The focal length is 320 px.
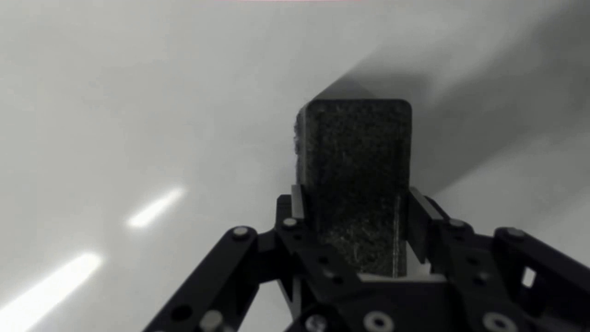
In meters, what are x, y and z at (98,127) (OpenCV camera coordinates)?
(-0.112, -0.022, 0.186)

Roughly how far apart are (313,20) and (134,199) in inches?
5.89

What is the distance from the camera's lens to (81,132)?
0.610ft

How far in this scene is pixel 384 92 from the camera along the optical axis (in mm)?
182

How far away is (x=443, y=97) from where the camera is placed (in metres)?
0.183

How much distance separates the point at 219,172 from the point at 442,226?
12.4 centimetres

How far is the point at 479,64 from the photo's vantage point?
18.0 cm

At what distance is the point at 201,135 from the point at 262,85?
4.6cm

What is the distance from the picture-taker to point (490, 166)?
19.2cm

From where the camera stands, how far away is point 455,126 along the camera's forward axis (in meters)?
0.187

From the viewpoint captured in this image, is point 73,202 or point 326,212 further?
point 73,202

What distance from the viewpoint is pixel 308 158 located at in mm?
149

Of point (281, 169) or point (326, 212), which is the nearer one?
point (326, 212)

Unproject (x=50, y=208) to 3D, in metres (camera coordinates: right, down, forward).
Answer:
(-0.148, 0.027, 0.195)

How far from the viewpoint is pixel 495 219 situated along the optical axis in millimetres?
198

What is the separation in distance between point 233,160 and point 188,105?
0.135ft

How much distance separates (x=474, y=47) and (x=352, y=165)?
10.4 centimetres

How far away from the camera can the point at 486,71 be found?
0.181 metres

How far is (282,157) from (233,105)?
42 mm

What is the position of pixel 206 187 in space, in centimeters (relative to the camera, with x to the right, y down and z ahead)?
(-5.1, 1.4, 19.3)

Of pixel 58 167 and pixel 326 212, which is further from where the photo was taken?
pixel 58 167
